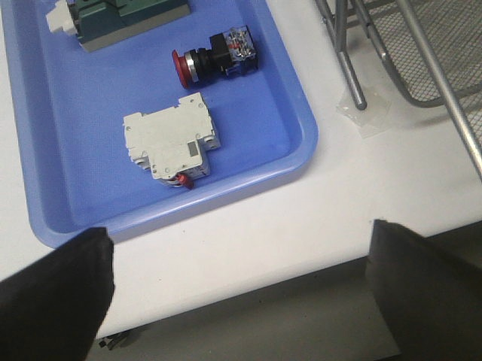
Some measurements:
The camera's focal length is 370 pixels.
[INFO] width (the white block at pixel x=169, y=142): 76mm.
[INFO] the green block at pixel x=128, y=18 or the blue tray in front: The blue tray.
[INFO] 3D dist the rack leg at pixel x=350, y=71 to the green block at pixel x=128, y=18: 222mm.
